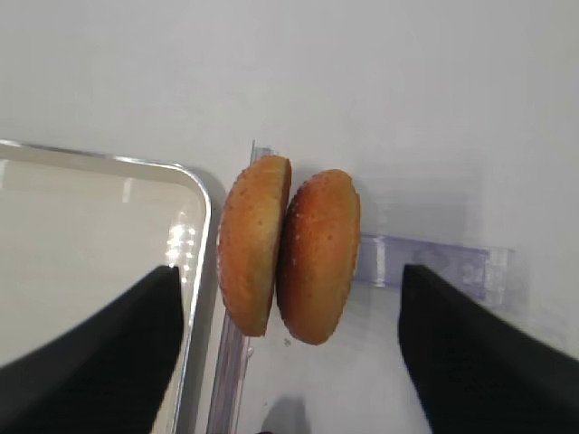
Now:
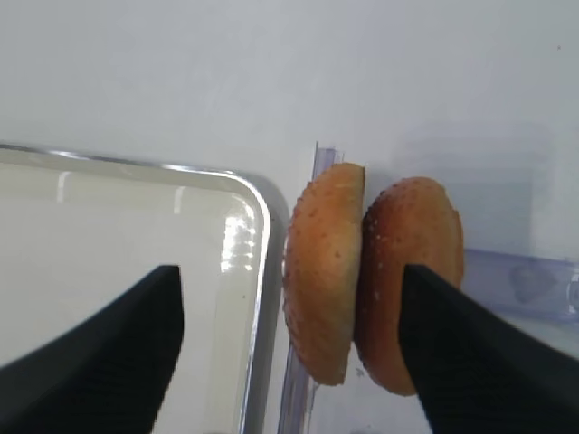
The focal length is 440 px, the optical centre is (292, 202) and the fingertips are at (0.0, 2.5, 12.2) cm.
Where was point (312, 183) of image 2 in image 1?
[244, 170]
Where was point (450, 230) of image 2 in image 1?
[352, 208]
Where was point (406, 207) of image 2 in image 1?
[320, 191]
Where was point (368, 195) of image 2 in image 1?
[294, 185]
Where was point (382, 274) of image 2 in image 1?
[298, 244]
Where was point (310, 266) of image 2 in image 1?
[238, 232]
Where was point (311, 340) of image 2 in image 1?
[237, 294]
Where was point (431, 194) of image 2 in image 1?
[339, 181]
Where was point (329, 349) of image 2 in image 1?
[252, 300]
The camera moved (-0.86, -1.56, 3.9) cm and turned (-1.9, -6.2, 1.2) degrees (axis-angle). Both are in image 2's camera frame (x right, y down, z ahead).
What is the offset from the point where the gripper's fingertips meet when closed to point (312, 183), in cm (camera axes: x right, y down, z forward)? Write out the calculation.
Same point in image 1: (244, 170)
Lens distortion: small
Without the rotation = (244, 170) rotated by (1.9, 6.2, -1.2) degrees = (291, 156)
Disparity in y = 156 - 183 = -27 px
Pixels from centre = 156 - 202 = -46 px
Depth = (focal length × move down - pixels from centre × move ahead) / disparity = (440 × (-1.56) - (-46) × 3.9) / (-27) = (-686.4 - (-179.4)) / (-27) = -507 / (-27) = 18.8 cm
Right of the camera = (x - centre x) × depth / focal length = (312 - 292) × 18.8 / 440 = 0.9 cm
Down from the camera = (y - centre y) × depth / focal length = (183 - 202) × 18.8 / 440 = -0.8 cm
From the fingertips = (right, down, depth) - fingertips = (0.9, -0.8, 18.8) - (0.0, 2.5, 12.2) = (0.9, -3.3, 6.6) cm
Is that point where the fingertips would close? no
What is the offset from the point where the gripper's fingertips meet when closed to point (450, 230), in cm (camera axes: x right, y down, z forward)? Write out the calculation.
Same point in image 1: (352, 208)
Lens distortion: small
Without the rotation = (352, 208) rotated by (1.9, 6.2, -1.2) degrees = (401, 192)
Disparity in x = 401 - 450 = -49 px
Pixels from centre = 401 - 292 = 109 px
Depth = (focal length × move right - pixels from centre × move ahead) / disparity = (440 × (-0.86) - 109 × 3.9) / (-49) = (-378.4 - 425.1) / (-49) = -803.5 / (-49) = 16.4 cm
Right of the camera = (x - centre x) × depth / focal length = (450 - 292) × 16.4 / 440 = 5.9 cm
Down from the camera = (y - centre y) × depth / focal length = (230 - 202) × 16.4 / 440 = 1.0 cm
From the fingertips = (right, down, depth) - fingertips = (5.9, 1.0, 16.4) - (0.0, 2.5, 12.2) = (5.9, -1.5, 4.2) cm
Is that point where the fingertips would close? no
